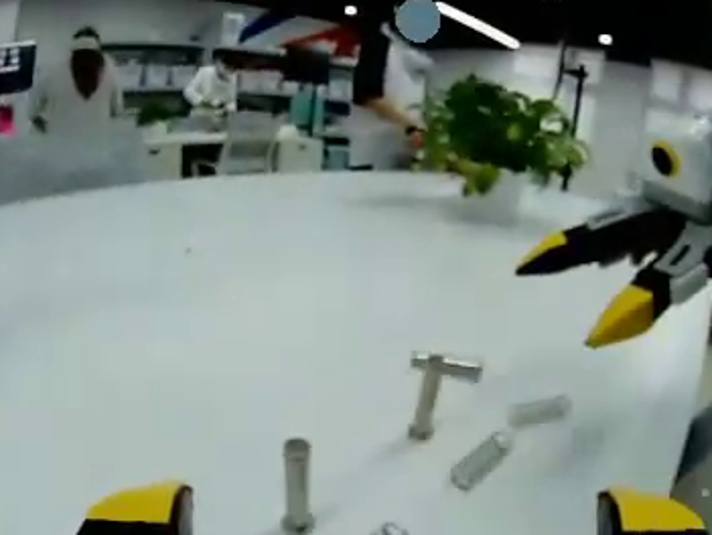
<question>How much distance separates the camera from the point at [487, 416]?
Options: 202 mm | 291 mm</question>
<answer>291 mm</answer>
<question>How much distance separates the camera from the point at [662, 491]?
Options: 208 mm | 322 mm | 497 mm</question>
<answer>208 mm</answer>
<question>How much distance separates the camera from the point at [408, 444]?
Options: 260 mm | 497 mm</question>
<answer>260 mm</answer>
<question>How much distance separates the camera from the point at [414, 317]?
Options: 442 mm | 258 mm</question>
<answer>442 mm</answer>
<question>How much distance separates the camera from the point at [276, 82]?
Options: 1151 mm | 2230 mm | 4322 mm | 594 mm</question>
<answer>4322 mm</answer>
